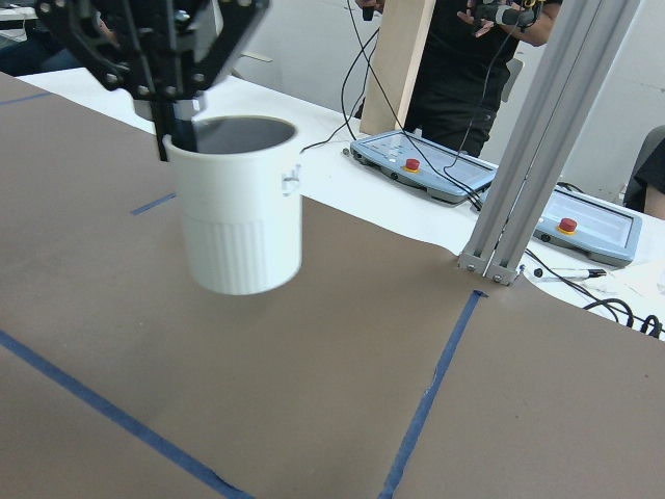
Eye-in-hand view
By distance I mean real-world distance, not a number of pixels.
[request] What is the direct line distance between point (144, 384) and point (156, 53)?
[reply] 24.8 cm
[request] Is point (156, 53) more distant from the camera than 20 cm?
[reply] yes
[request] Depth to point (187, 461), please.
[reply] 33.5 cm
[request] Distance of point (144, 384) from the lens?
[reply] 38.2 cm
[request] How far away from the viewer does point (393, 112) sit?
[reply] 120.0 cm
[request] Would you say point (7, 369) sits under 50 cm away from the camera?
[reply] yes
